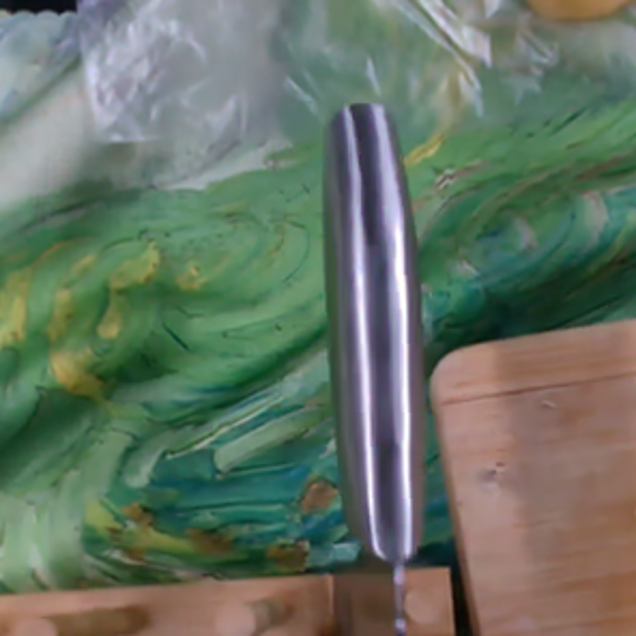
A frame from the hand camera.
Would a ruler show the handle seen at (368,218) as wider than 1 cm?
A: No B: Yes
Answer:
B: Yes
What length does the handle seen at (368,218) have?
A: 12.1 cm B: 20.7 cm C: 60.3 cm D: 35.4 cm
Answer:
A: 12.1 cm
What's the distance to the handle seen at (368,218) from the camera position?
A: 24.8 cm B: 15.4 cm
Answer:
A: 24.8 cm
